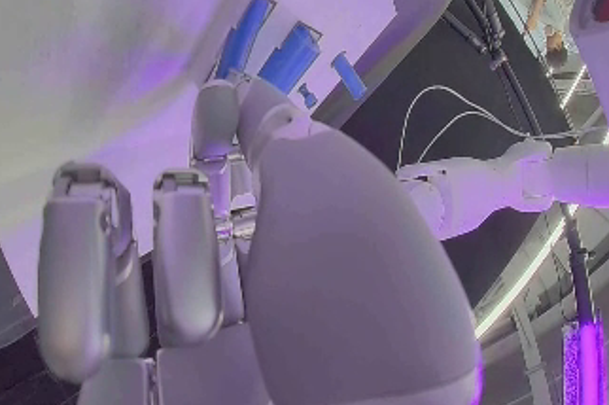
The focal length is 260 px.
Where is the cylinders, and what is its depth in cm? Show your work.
Location: (288, 55)
Endpoints: (278, 47), (308, 70)
Size in pixels = √((308 - 278)² + (70 - 47)²) = 38 px
Physical size ≈ 2.3 cm
Distance = focal length · physical size / size in pixels = 260 · 2.3 / 38 = 15.7 cm
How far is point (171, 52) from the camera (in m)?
0.116
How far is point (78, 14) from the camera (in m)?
0.066
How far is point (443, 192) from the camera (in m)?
0.376
